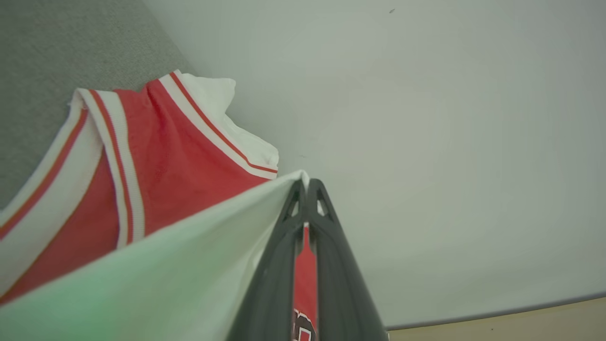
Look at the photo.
sensor-to-pale wall at pixel [426, 118] distance (inches): 17.3
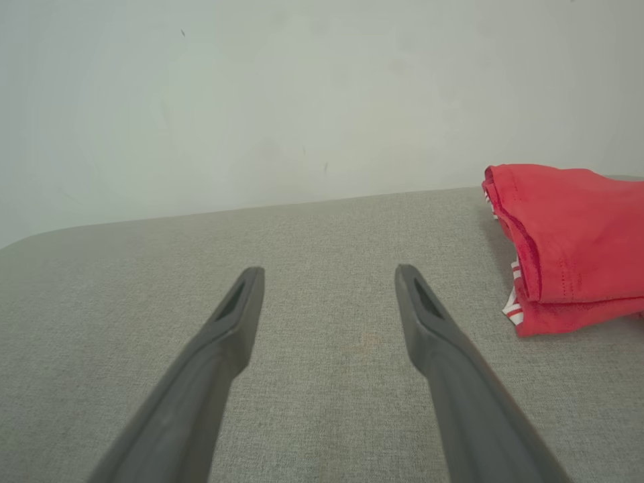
sensor-to-point [235, 417] distance (inches): 7.9
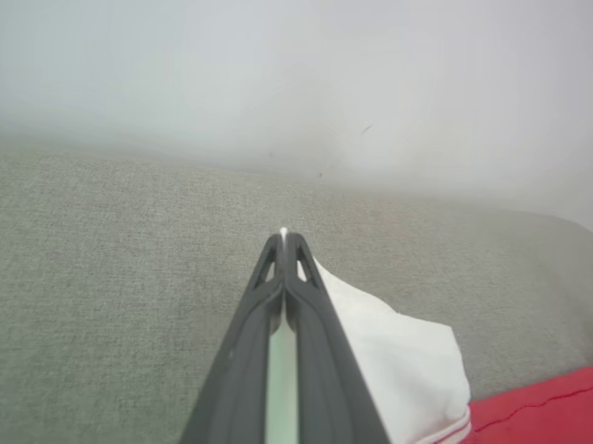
sensor-to-point [557, 47] distance (inches): 16.5
